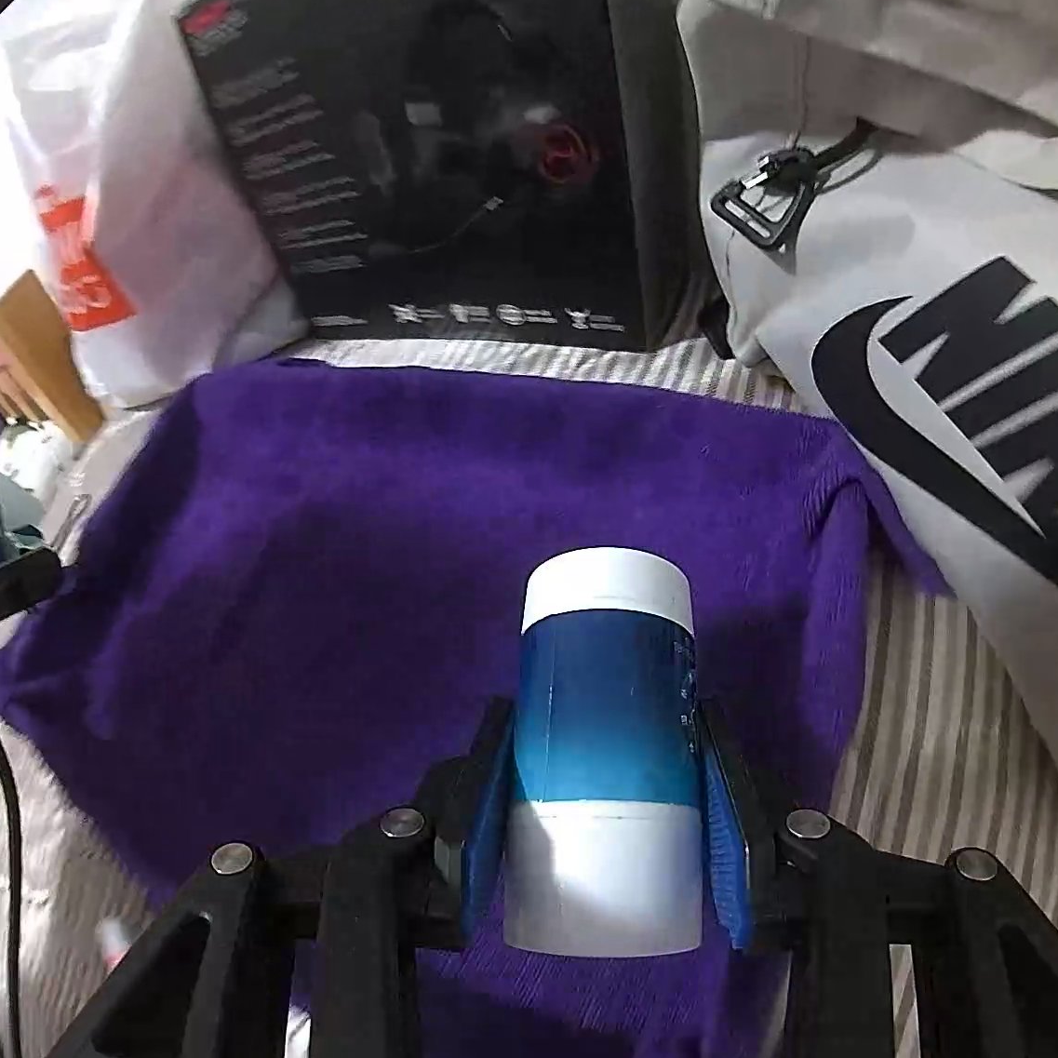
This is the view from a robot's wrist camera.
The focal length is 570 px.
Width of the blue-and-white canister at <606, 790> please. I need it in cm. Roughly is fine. 3 centimeters.
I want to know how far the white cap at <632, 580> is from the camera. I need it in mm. 105 millimeters.
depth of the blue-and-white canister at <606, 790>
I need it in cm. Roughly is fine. 9 centimeters.
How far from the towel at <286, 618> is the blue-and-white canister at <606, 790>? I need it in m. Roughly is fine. 0.16 meters.
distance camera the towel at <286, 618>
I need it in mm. 193 millimeters.
